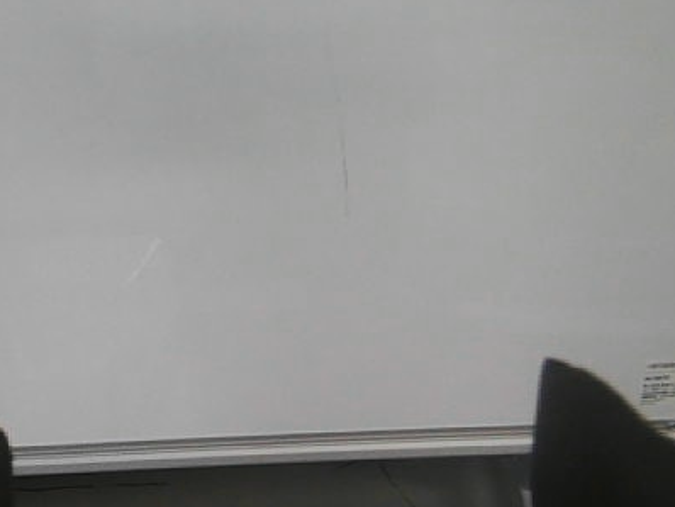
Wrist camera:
how far away is the whiteboard at (234, 48) from the camera in this shot
Measure in centimeters. Reply in plain English.
I'd say 33.1 cm.
Straight-line distance, the spot at pixel (674, 185) to the whiteboard at (234, 48) (centimeters)? Reply in plain English.
Around 20.2 cm, point to point.
How much distance separates the camera from the spot at pixel (200, 53) (centimeters)? Reply in plain English.
Maybe 33.1 cm.
